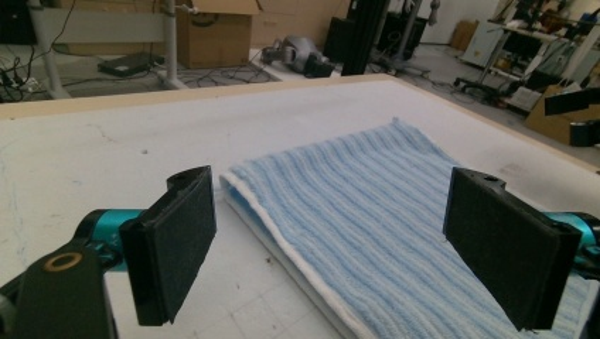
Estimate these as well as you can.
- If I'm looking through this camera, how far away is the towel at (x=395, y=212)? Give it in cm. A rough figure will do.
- The depth is 26 cm.
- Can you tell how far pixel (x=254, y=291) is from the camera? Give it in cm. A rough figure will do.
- About 18 cm.
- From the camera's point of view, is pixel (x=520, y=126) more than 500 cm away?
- no
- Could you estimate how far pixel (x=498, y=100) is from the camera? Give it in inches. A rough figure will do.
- I'd estimate 127 in.
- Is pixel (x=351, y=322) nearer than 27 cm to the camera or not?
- yes
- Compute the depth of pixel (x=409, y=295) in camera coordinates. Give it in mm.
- That's 195 mm.
